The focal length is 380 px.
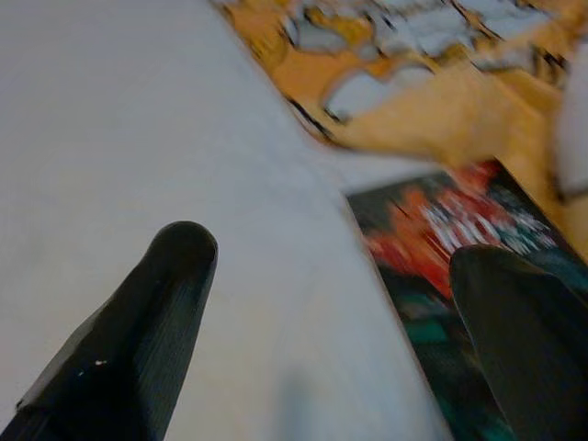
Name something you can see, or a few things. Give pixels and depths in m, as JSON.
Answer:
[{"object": "book", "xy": [441, 239], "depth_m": 0.271}]

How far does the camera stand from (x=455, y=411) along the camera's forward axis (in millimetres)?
206

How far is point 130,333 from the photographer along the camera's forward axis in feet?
0.20

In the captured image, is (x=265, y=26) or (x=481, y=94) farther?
(x=265, y=26)

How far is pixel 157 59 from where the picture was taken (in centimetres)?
49.0

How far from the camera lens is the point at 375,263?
264 millimetres

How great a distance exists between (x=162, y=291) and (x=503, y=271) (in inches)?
2.80

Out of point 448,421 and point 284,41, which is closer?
point 448,421

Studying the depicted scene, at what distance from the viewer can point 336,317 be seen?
241 mm

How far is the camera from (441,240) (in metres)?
0.27

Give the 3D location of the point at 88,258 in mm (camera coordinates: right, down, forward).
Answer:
(-155, 28, 277)

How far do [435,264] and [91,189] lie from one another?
0.29 metres

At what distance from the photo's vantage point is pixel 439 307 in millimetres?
240

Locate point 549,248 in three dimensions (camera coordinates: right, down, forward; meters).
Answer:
(0.173, 0.019, 0.253)

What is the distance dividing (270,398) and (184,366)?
141 mm

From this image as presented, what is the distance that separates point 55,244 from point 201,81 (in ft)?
0.84

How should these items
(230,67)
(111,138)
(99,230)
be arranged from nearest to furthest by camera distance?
(99,230) < (111,138) < (230,67)

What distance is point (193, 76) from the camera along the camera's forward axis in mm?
454
